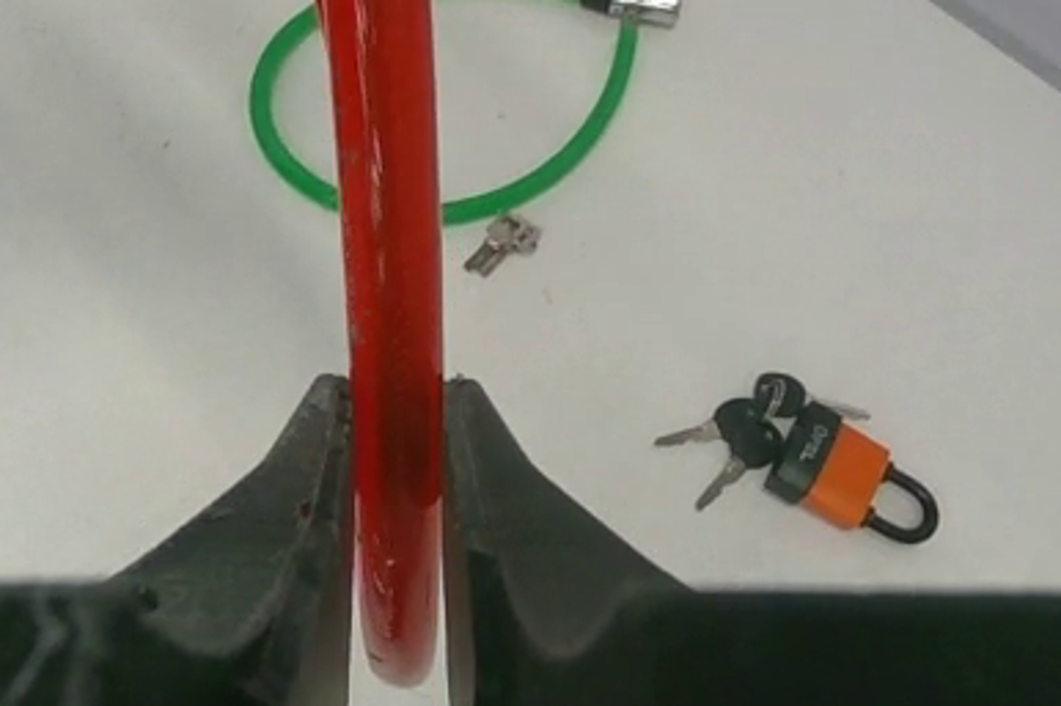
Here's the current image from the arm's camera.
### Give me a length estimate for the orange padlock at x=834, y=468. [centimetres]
Looks like 7.6cm.

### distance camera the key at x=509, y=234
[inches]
Somewhere near 22.0in.

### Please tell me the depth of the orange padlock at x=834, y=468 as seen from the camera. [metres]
Roughly 0.470m from the viewpoint.

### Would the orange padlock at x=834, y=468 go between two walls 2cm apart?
no

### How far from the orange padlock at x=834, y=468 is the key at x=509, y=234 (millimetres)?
Best guess: 193mm.

